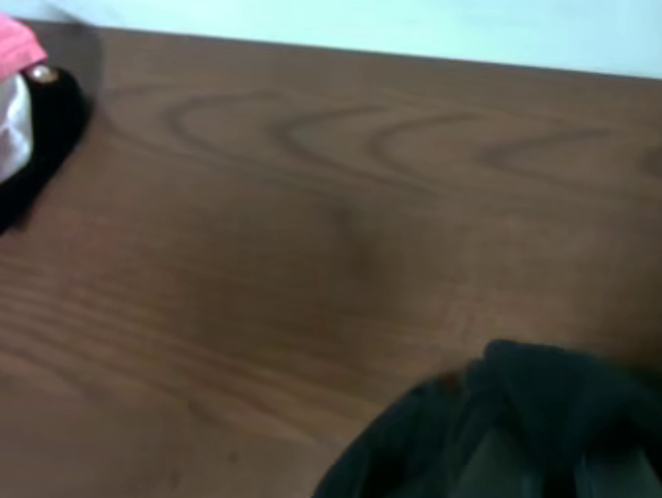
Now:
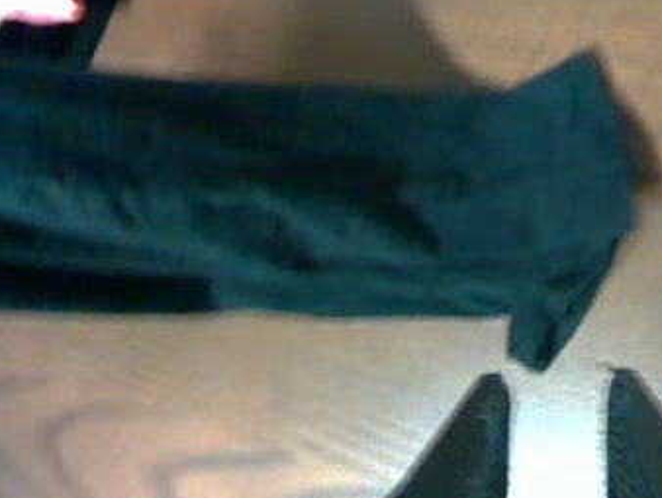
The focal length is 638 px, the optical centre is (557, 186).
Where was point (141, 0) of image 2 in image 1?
[37, 228]
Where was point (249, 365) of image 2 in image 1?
out of view
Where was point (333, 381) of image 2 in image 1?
out of view
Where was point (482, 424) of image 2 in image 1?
on the gripper
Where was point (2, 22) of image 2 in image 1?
out of view
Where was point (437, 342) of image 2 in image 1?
out of view
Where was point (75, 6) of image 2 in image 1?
out of view
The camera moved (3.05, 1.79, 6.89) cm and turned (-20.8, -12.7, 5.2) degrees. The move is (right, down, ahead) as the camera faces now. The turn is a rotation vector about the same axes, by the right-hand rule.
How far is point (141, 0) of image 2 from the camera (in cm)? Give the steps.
Match in image 1: (37, 228)
Lens distortion: too large to triangulate
Depth by eye ≈ 52.2 cm
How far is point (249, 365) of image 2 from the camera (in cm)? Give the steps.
Match in image 1: out of view, so can't triangulate
Depth by eye ≈ 41.9 cm
